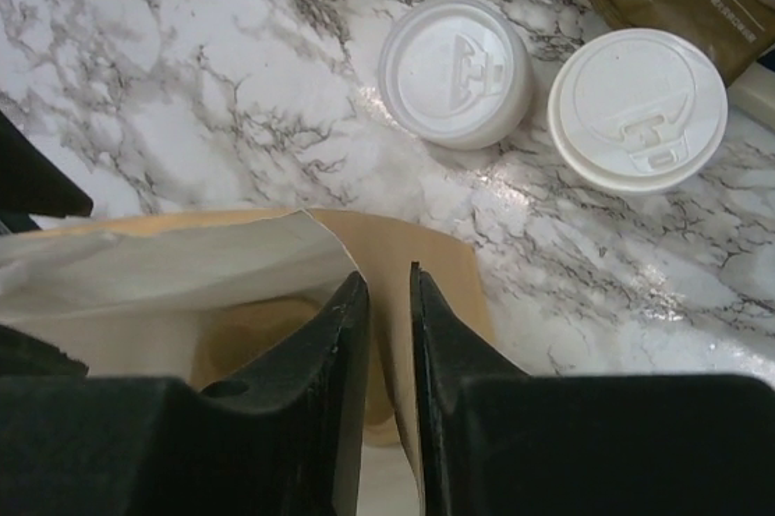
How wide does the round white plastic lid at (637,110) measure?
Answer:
3.5 in.
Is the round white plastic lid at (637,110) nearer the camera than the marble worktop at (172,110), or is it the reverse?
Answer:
The round white plastic lid.
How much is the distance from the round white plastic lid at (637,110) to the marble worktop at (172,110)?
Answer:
14.8 in.
